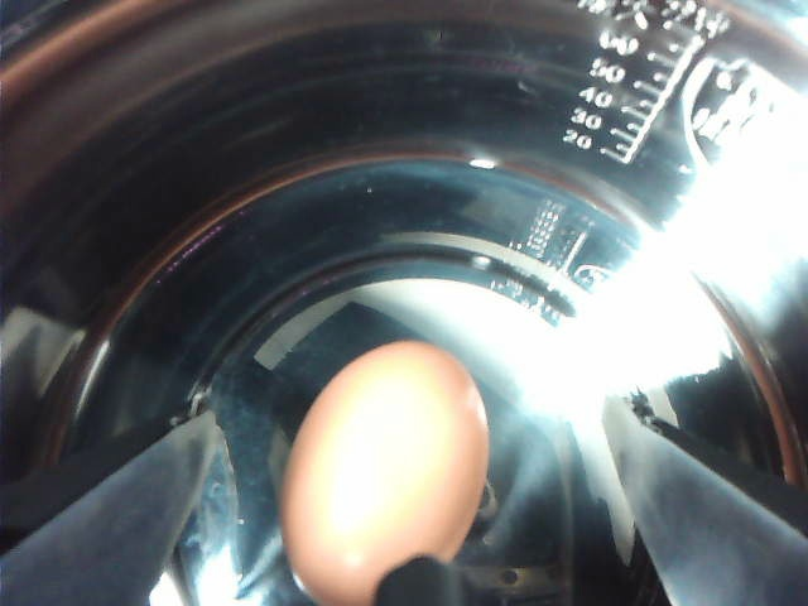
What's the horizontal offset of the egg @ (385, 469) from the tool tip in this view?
0.005 metres left.

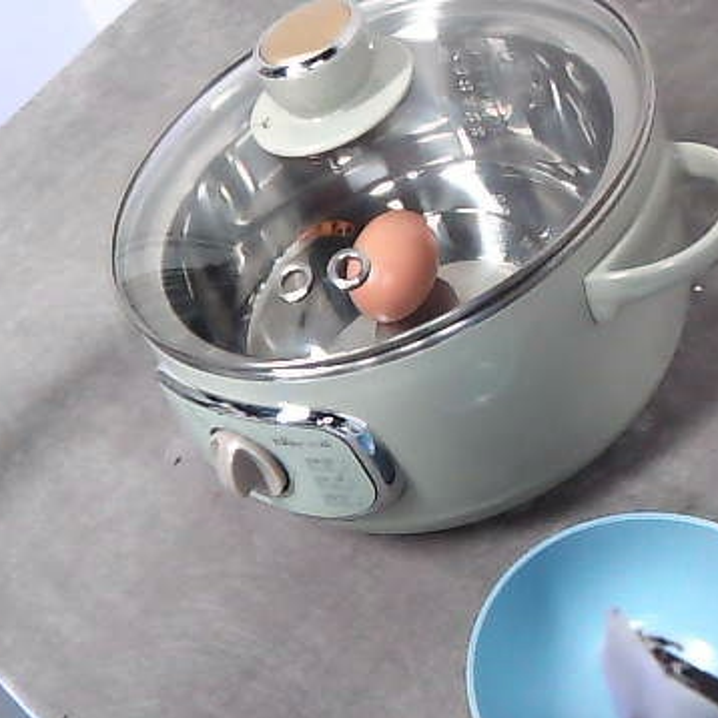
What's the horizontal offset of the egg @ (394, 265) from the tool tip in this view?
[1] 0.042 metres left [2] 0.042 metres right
2

